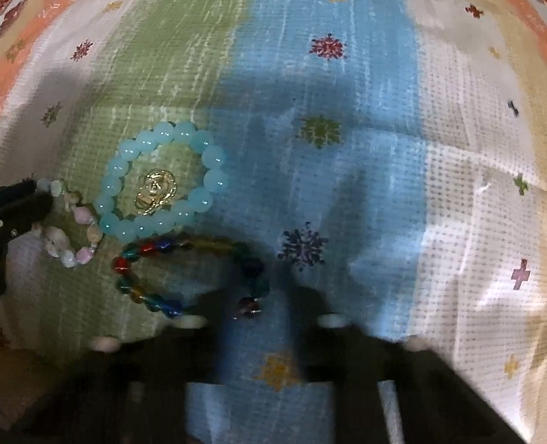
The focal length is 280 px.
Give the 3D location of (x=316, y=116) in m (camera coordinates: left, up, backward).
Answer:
(-0.022, 0.054, -0.133)

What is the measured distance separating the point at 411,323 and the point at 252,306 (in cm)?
7.6

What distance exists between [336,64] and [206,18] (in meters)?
0.099

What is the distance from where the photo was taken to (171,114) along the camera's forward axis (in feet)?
0.445

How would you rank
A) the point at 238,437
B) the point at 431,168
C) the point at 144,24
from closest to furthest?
1. the point at 238,437
2. the point at 431,168
3. the point at 144,24

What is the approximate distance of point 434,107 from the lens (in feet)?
0.436

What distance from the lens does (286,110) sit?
13.4 cm

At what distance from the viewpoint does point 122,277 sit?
0.122 meters

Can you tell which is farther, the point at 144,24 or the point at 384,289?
the point at 144,24

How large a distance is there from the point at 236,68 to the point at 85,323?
0.552 feet

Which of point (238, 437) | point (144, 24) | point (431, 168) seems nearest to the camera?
point (238, 437)

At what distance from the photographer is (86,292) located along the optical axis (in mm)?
121

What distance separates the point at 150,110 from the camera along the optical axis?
137 mm

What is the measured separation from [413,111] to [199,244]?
13.5 centimetres

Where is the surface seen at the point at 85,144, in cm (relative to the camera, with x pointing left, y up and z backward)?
(11.4, 4.5, -13.5)

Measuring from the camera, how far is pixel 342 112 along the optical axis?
134 millimetres

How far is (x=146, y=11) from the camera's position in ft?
0.508

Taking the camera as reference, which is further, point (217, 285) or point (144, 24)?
point (144, 24)

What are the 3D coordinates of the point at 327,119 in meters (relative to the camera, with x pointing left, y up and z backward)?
(-0.028, 0.052, -0.133)

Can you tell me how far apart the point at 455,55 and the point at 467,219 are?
122mm

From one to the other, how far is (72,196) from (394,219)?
0.176 m

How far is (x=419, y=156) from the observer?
0.127 m

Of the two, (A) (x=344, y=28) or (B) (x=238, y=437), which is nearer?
(B) (x=238, y=437)
